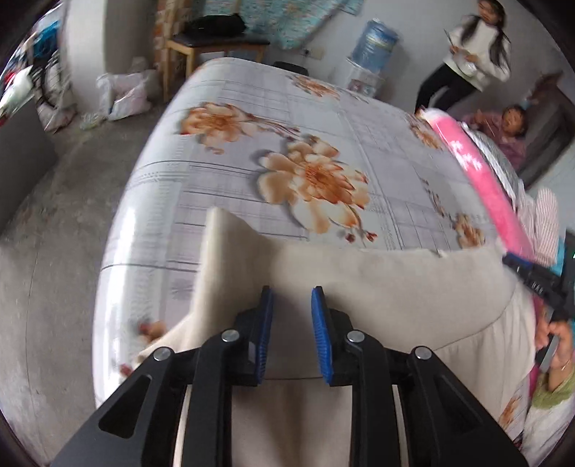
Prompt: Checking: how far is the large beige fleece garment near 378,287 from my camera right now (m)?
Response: 0.151 m.

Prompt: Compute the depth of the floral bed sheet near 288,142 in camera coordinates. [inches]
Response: About 9.5 in from the camera.

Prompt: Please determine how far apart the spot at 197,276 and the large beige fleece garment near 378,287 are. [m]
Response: Straight line: 0.128 m.

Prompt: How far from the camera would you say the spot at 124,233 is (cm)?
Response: 13.7 cm.

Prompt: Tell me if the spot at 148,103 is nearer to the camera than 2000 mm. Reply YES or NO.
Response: YES

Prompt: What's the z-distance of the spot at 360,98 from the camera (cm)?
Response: Somewhere near 42.3 cm.

